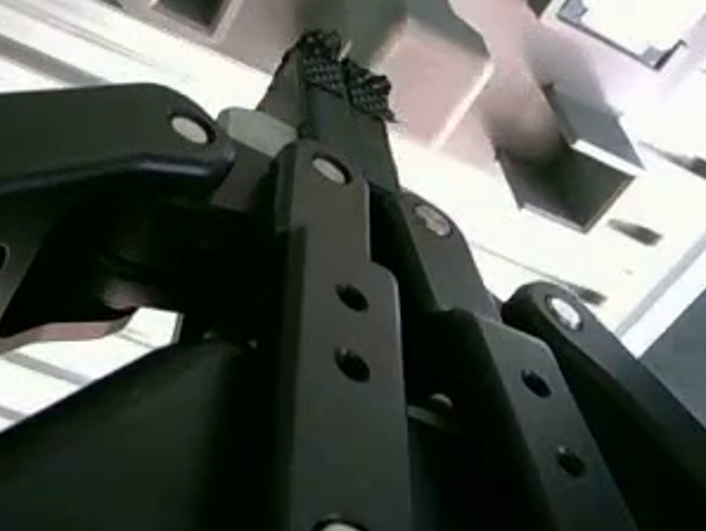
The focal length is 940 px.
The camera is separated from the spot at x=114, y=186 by 0.102m.
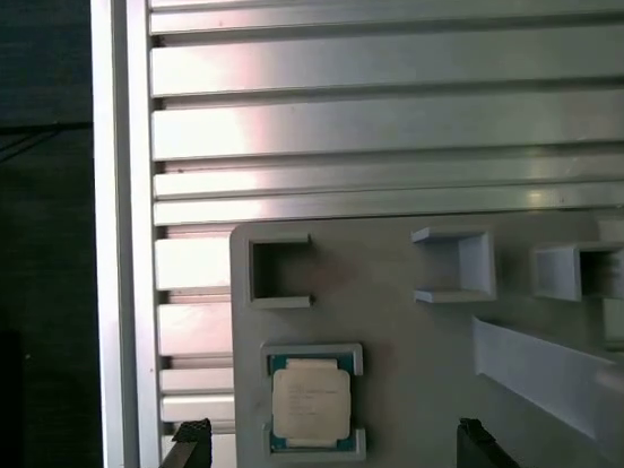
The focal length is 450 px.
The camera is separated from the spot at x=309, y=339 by 0.261m.
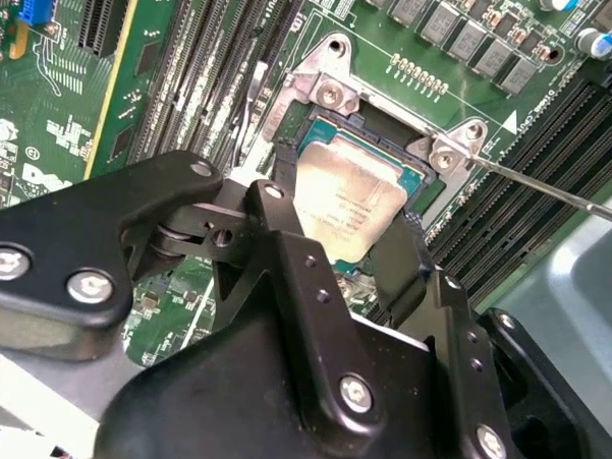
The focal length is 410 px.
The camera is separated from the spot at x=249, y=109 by 0.139m.
